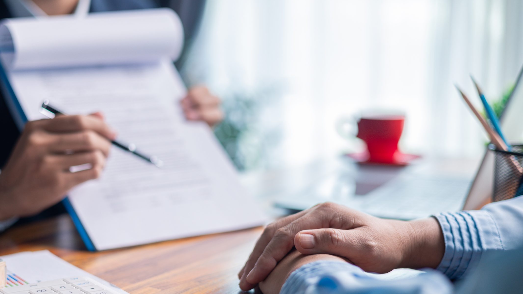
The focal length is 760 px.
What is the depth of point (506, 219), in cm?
62.2
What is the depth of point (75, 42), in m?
0.814
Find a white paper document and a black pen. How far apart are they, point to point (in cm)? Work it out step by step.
White paper document: at (139, 118), depth ≈ 83.9 cm
Black pen: at (114, 142), depth ≈ 77.0 cm
Difference in the image plane ≈ 3.6 cm
Depth difference = 83.9 − 77.0 = 6.9 cm
Straight-line distance = √(difference in the image plane² + depth difference²) = √(3.6² + 6.9²) = 7.8 cm
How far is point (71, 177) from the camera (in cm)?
75.2
